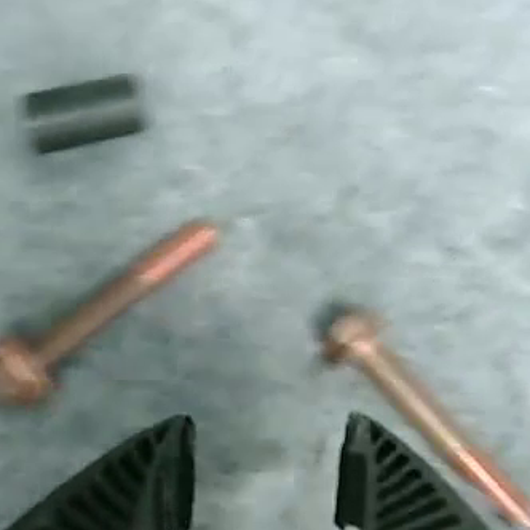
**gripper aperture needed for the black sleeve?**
0.7in

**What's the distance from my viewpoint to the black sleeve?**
8.1in

